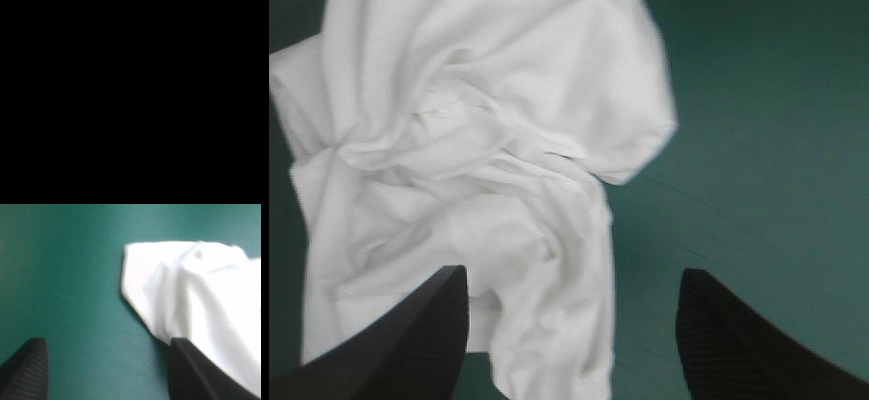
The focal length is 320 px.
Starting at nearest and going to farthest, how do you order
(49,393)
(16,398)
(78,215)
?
(16,398), (49,393), (78,215)

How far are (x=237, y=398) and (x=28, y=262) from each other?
270 millimetres

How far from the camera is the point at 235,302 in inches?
13.23

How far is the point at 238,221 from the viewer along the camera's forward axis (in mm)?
392

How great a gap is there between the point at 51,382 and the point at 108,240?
0.157 metres

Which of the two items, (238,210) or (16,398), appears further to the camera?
(238,210)

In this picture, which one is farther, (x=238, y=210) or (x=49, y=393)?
(x=238, y=210)

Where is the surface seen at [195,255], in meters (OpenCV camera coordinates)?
(0.070, -0.050, 0.354)

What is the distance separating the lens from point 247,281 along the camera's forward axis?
1.147 feet

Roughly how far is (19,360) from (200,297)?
0.259 meters

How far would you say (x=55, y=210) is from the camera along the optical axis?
1.139ft

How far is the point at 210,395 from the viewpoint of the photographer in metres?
0.084

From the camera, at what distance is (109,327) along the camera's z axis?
30.1 centimetres

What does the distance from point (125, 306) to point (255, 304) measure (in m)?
0.133

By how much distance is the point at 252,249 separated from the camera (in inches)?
14.81

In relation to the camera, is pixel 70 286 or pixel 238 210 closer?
pixel 70 286

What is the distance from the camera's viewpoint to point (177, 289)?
1.087 feet

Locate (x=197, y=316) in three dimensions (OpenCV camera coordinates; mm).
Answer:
(64, 14, 322)

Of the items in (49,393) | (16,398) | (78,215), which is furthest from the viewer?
(78,215)

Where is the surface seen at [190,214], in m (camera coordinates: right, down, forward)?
(0.070, -0.104, 0.383)

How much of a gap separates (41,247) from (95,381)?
0.473 ft

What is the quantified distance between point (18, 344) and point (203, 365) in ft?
0.705

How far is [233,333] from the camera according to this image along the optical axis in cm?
32.2
